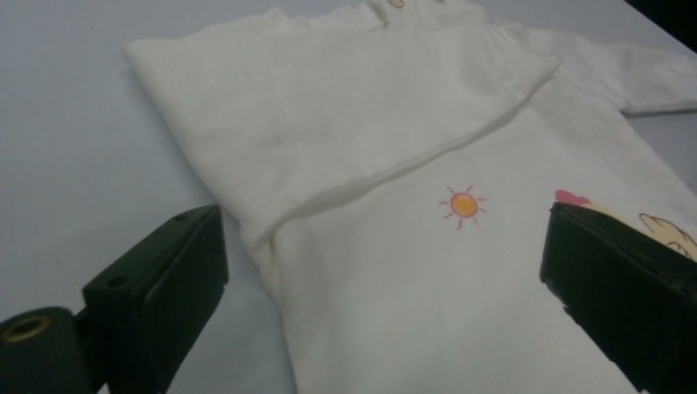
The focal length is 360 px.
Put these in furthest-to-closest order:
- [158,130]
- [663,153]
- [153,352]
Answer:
1. [663,153]
2. [158,130]
3. [153,352]

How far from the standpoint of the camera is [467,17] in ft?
0.89

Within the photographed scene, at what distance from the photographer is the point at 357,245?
15.9 cm

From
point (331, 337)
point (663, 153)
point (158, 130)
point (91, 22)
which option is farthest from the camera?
point (663, 153)

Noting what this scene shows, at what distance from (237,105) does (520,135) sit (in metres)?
0.18

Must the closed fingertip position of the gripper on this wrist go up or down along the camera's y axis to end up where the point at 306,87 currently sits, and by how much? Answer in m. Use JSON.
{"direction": "up", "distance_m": 0.067}

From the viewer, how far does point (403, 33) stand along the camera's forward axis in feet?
0.80

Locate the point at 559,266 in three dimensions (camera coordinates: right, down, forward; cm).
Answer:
(5.1, 1.7, 8.6)

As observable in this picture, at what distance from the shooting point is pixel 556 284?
8.8 cm

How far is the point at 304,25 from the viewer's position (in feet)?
0.72

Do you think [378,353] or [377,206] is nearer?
[378,353]

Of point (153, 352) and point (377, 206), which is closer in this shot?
point (153, 352)

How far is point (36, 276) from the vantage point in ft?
0.41

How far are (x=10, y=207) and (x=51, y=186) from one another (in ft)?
0.05

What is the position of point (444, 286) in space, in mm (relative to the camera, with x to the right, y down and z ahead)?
(43, 40, 160)

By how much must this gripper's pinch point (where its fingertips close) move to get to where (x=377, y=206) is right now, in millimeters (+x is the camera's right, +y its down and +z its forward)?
(4, -3, 60)

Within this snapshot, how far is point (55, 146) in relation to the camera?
0.15 metres

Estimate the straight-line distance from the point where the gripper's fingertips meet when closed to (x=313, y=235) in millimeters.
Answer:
46

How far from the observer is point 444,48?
0.806 feet

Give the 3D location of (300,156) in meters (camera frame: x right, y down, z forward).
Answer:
(-0.022, -0.018, 0.163)

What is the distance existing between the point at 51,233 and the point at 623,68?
428mm

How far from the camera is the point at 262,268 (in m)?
0.14

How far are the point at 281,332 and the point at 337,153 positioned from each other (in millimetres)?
85

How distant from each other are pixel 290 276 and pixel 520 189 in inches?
5.65

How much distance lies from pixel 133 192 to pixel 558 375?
19.7 centimetres

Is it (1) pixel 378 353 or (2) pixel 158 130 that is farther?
(2) pixel 158 130

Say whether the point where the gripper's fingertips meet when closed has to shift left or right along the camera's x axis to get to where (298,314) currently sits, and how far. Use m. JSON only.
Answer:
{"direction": "left", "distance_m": 0.028}
